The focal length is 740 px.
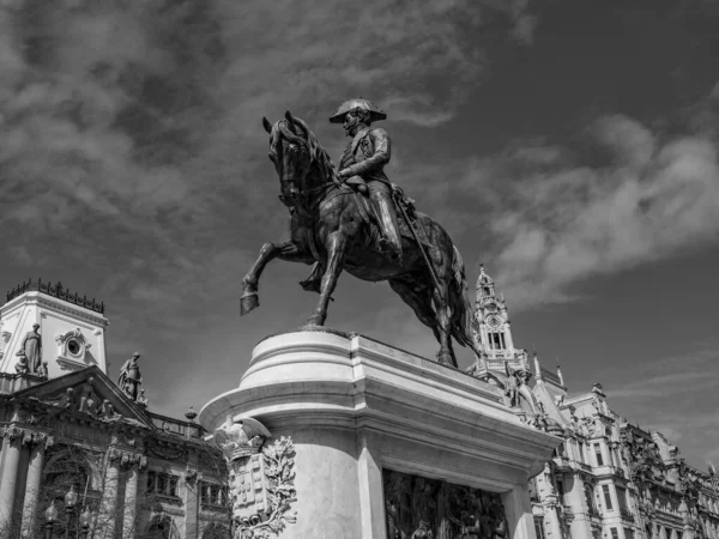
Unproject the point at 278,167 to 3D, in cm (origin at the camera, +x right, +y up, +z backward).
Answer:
(-104, 131, -949)

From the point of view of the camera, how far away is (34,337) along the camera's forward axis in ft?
135

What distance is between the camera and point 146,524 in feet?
130

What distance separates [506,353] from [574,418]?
10446mm

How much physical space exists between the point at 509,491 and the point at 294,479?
12.0ft

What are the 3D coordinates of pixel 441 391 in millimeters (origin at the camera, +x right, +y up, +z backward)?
(1071, -1588, -9680)

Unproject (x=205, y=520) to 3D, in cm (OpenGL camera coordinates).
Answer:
(-891, -1452, -4291)

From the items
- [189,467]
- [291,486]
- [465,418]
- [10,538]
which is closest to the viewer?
[291,486]

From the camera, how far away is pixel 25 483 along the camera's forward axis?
34719 mm

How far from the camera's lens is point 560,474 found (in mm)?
59656

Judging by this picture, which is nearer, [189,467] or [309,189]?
[309,189]

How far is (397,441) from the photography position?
8.69 m

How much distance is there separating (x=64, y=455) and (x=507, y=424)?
32.6 metres

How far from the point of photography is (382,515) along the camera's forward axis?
8078mm

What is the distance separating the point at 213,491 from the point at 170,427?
4.68 m

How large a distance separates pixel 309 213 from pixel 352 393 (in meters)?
2.85

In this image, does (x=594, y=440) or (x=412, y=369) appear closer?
(x=412, y=369)

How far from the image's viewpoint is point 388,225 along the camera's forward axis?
10.4m

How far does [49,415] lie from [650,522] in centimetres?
5490

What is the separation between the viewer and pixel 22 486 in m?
34.6

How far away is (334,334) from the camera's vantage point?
29.4 feet

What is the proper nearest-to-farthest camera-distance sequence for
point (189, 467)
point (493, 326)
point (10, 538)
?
point (10, 538)
point (189, 467)
point (493, 326)
